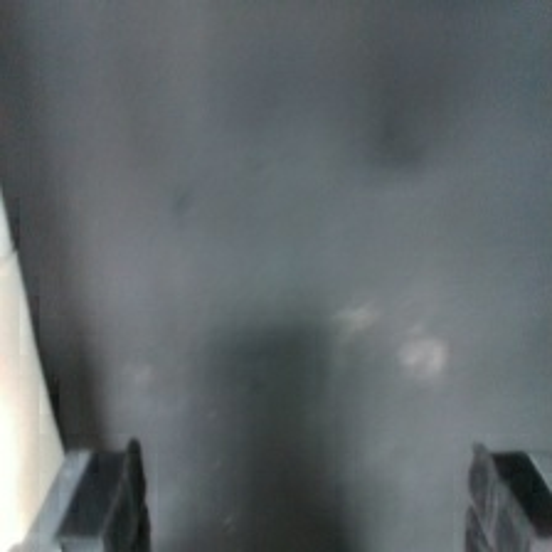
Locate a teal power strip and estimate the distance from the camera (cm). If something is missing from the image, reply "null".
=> null
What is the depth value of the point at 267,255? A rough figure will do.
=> 12 centimeters.
